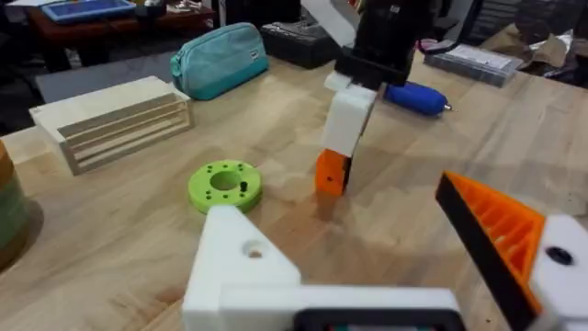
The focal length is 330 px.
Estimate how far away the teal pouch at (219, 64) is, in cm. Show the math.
Actual size ~ 10.5 cm
Opposite edges: (205, 35), (231, 88)
Apparent size = sqrt((231 - 205)**2 + (88 - 35)**2) = 59 px
Depth = focal length * actual size / apparent size = 330 * 10.5 / 59 = 58.7 cm
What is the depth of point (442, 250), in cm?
36.6
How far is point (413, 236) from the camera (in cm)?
37.9
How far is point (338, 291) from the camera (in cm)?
9.3
